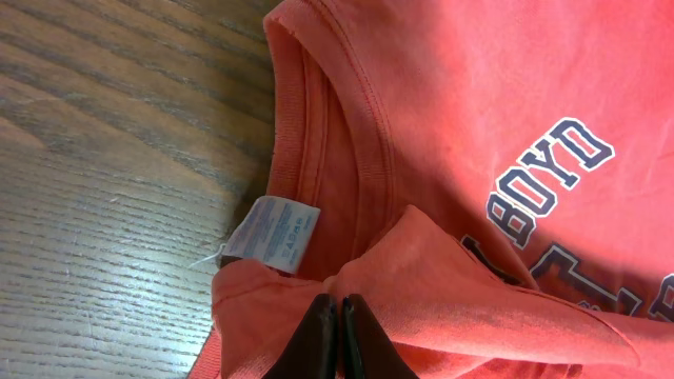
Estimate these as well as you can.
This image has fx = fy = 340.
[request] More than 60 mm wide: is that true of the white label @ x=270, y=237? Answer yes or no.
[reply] no
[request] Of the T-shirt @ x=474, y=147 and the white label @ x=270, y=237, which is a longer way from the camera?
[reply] the T-shirt
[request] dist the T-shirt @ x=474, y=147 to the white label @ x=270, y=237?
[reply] 11.7 cm
